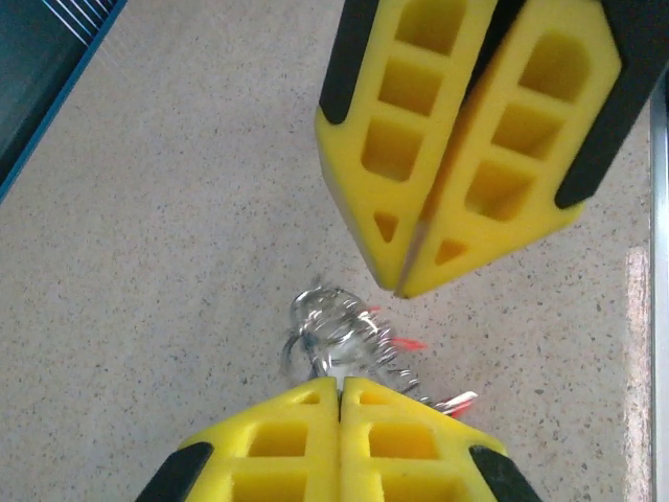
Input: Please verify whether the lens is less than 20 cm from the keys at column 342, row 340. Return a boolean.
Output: False
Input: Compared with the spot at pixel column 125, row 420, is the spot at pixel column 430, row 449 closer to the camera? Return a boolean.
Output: True
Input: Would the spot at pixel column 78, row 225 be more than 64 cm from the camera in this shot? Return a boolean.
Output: False
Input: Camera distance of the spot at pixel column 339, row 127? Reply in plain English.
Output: Somewhere near 7.9 cm.
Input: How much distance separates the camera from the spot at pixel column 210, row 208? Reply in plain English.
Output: The camera is 42.0 cm from the spot at pixel column 210, row 208.
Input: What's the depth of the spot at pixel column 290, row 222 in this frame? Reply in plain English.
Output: About 38.6 cm.
